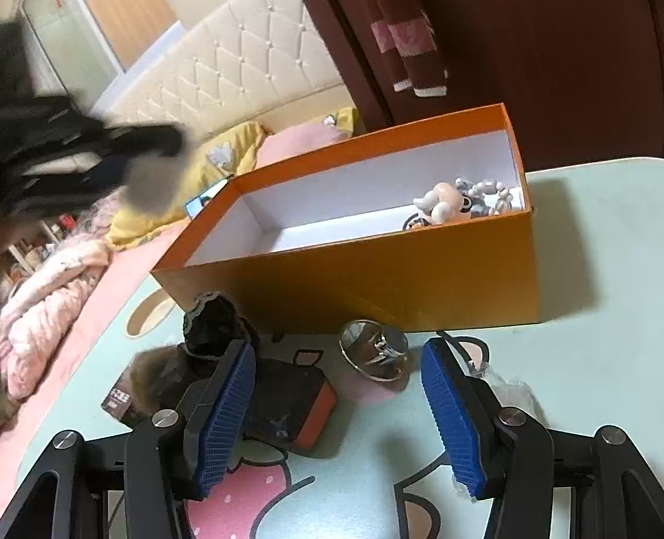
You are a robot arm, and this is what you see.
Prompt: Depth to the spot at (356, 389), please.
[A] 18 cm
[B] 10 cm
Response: A

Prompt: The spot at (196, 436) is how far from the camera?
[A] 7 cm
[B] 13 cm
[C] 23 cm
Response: A

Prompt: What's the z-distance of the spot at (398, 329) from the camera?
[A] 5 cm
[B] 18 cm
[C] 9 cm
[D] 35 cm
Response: B

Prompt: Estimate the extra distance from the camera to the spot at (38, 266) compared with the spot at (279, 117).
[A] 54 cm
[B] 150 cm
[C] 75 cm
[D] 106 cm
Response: A

